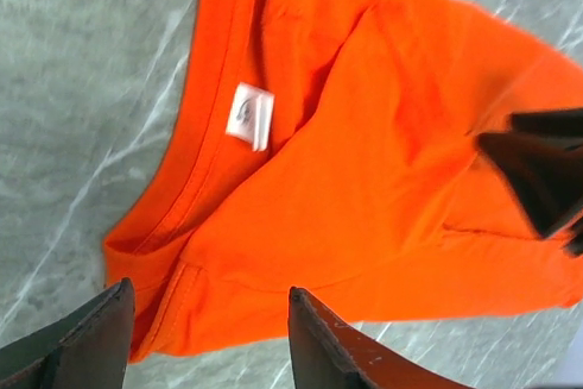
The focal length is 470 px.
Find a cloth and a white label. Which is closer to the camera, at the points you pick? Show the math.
Cloth: pixel (371, 206), depth ~ 29.9 cm
White label: pixel (249, 118), depth ~ 24.1 cm
Depths: 24.1 < 29.9
Closer to the camera: white label
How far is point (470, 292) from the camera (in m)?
0.443
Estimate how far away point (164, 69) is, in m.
0.218
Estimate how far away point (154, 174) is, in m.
0.234
